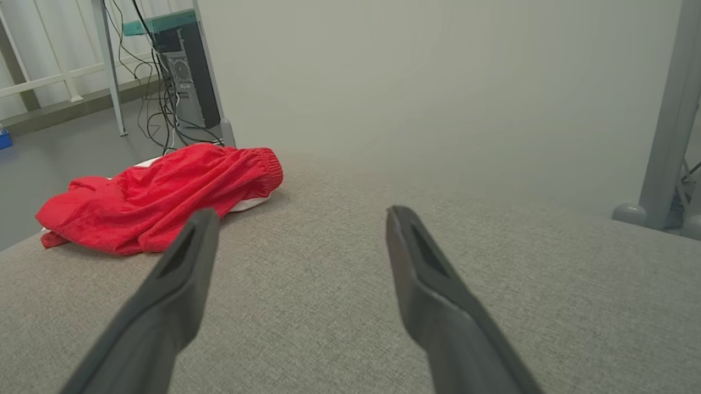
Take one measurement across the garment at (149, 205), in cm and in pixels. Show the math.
Actual span ≈ 25.1 cm
Edge pixels: (41, 237), (281, 167)
Span in pixels = sqrt((281 - 41)^2 + (237 - 167)^2) = 250 px
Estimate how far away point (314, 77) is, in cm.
85.7
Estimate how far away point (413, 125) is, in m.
0.733
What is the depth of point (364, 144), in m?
0.835
